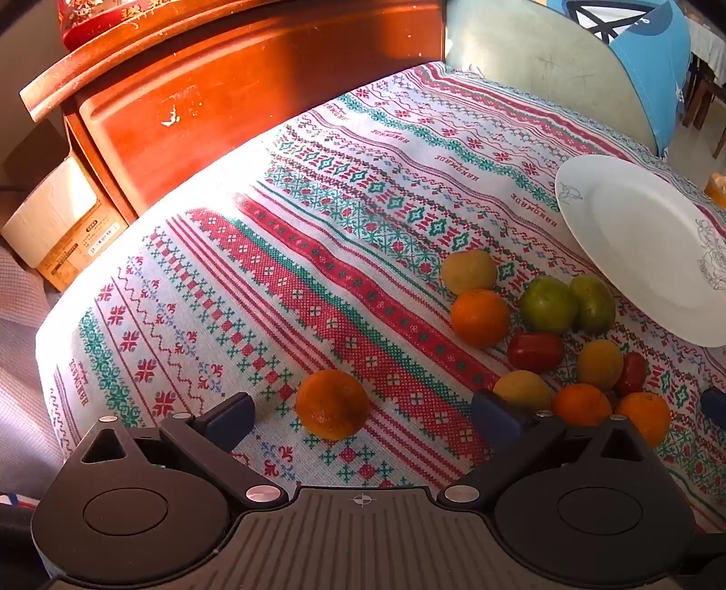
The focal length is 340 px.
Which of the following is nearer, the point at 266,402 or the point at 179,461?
the point at 179,461

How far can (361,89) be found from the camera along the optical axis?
307 millimetres

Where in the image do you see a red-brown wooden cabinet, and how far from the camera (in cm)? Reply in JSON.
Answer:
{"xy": [236, 90], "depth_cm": 22.5}

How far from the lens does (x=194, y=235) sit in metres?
0.219

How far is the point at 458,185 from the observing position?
22.9 centimetres

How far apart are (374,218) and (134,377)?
179mm

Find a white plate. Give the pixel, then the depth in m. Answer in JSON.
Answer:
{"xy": [645, 244], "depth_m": 0.188}

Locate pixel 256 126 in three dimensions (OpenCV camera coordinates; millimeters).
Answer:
(-98, -170, 262)

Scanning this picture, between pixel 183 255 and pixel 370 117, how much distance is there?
8.31 inches

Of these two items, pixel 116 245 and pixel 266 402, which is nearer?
pixel 266 402

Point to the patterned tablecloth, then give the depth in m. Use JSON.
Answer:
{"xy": [254, 281], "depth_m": 0.196}

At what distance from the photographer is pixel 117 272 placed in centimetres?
20.4

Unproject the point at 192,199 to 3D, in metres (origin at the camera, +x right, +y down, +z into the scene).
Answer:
(-0.137, -0.091, 0.233)

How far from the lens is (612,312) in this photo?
0.149 m

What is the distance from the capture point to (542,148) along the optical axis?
0.840 ft

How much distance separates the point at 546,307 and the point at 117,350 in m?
0.251

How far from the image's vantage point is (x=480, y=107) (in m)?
0.305

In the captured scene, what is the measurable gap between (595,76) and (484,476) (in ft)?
1.423

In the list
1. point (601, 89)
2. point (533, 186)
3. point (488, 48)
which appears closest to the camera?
point (533, 186)

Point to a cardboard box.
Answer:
[64,222]

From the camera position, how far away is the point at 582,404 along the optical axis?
0.397ft
